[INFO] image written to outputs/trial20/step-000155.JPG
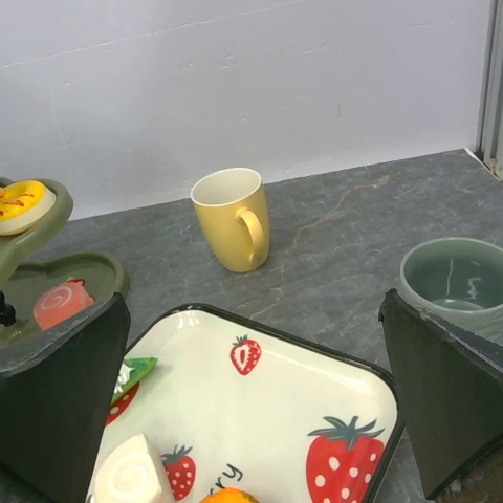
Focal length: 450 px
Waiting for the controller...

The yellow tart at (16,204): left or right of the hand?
left
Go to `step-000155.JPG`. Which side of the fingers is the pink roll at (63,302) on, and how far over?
210mm left
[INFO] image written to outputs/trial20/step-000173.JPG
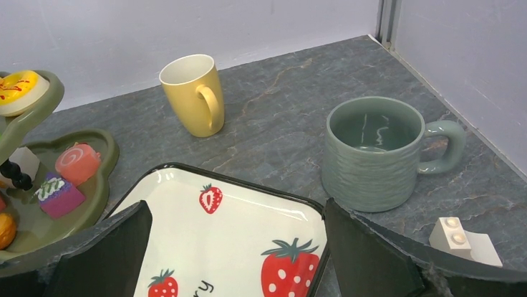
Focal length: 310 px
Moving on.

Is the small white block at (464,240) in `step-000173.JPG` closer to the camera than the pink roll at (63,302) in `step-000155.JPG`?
yes
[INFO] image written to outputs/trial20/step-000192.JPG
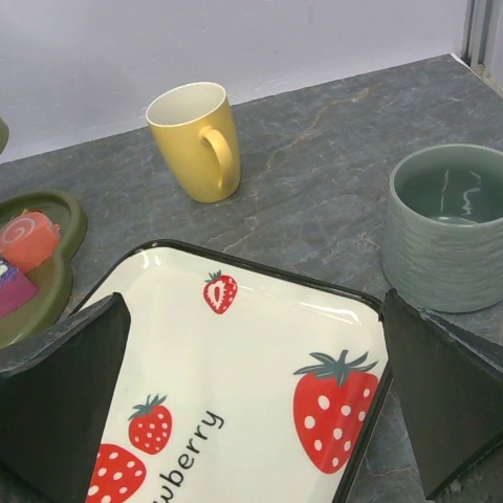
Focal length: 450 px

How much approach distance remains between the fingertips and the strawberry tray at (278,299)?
~123mm
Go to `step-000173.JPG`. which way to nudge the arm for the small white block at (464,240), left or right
right
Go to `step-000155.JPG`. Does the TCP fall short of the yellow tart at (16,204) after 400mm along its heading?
no
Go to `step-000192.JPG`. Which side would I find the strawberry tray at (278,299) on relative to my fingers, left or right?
right
